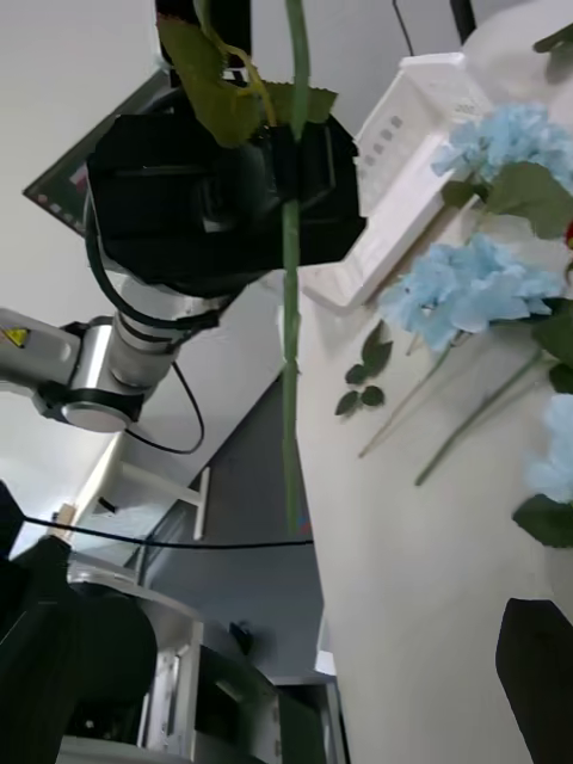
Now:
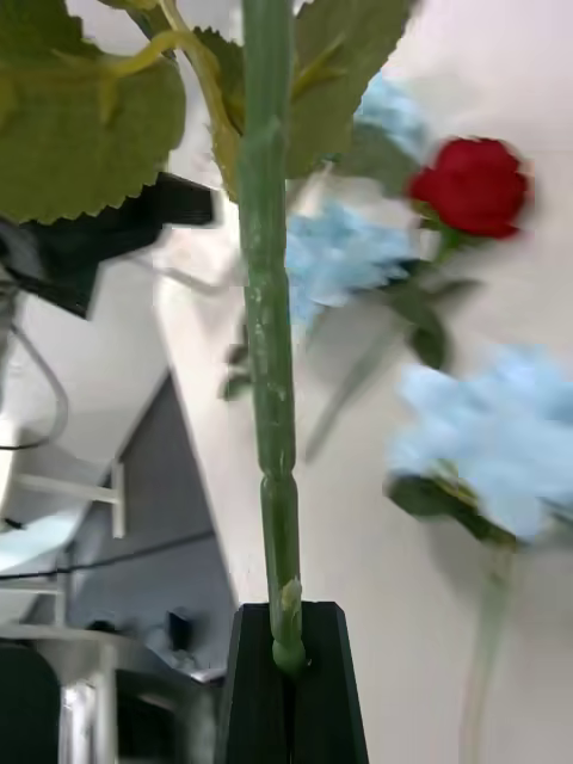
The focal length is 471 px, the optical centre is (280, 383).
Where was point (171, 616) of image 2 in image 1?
[233, 627]
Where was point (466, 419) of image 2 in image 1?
out of view
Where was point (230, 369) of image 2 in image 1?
[351, 388]
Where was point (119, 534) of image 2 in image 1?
[197, 535]
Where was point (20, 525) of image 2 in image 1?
[114, 509]
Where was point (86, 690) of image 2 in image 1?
[173, 659]
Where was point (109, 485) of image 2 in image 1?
[196, 487]
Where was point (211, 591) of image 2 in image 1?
[278, 611]
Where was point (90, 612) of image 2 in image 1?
hidden
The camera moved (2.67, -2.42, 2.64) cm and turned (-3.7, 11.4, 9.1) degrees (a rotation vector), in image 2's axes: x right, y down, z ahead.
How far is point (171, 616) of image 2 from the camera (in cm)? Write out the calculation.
Same point in image 1: (233, 627)
Lens distortion: small
With the camera's turn undone = (233, 627) rotated by (3.7, -11.4, -9.1) degrees = (176, 608)
Parallax in y = 608 − 616 = -8 px, too small to triangulate
Depth ≈ 195.9 cm
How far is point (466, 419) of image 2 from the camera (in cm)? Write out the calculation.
Same point in image 1: out of view, so can't triangulate
Depth ≈ 20.1 cm
